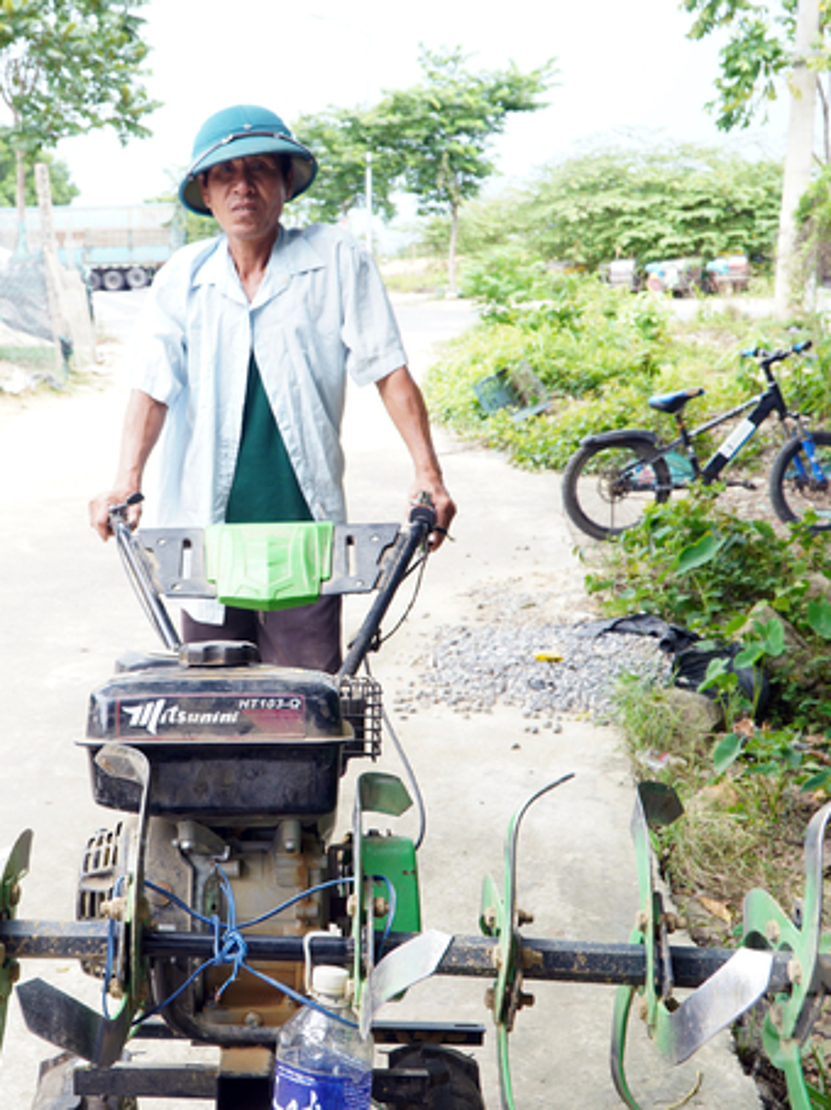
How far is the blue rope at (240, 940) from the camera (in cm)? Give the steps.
Edges: (134, 1032), (388, 877)
True span: about 41.8 cm
Span in the image = sqrt((388 - 134)^2 + (1032 - 877)^2) = 298 px
Focal length: about 1220 px
Distance from the camera = focal length * true span / span in the image = 1220 * 41.8 / 298 = 171.1 cm
